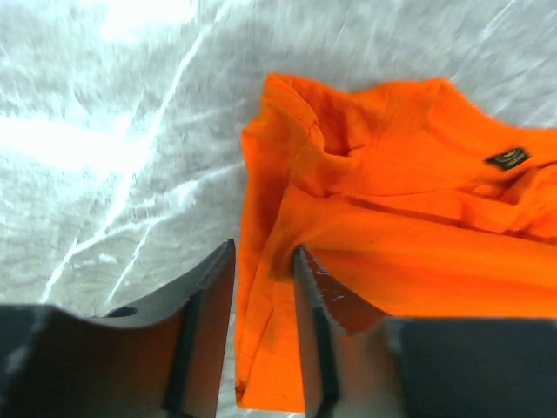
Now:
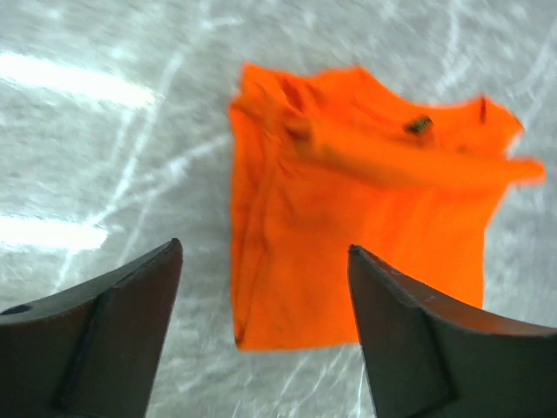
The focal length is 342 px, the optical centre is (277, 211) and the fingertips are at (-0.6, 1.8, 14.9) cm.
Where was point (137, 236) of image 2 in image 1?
[132, 268]
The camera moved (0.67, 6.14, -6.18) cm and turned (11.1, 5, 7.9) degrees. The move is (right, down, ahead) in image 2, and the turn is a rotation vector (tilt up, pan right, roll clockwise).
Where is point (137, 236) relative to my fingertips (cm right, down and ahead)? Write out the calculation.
Same point in image 1: (132, 268)
Lens distortion: small
With the camera's turn undone = (132, 268) rotated by (-11.1, -5, -7.9) degrees = (100, 368)
Shift in y = 368 - 236 = 132 px
Pixels from centre = 368 - 211 = 157 px
Depth = (focal length × move down - pixels from centre × move ahead) / shift = (342 × 6.14 - 157 × (-6.18)) / 132 = (2099.88 - (-970.26)) / 132 = 3070.14 / 132 = 23.3 cm
Right of the camera = (x - centre x) × depth / focal length = (137 - 277) × 23.3 / 342 = -9.5 cm
Down from the camera = (y - centre y) × depth / focal length = (236 - 211) × 23.3 / 342 = 1.7 cm
From the fingertips = (right, down, depth) - fingertips = (-9.5, 1.7, 23.3) - (-0.6, 1.8, 14.9) = (-8.9, -0.1, 8.4) cm
Would the fingertips close on that exact spot? no
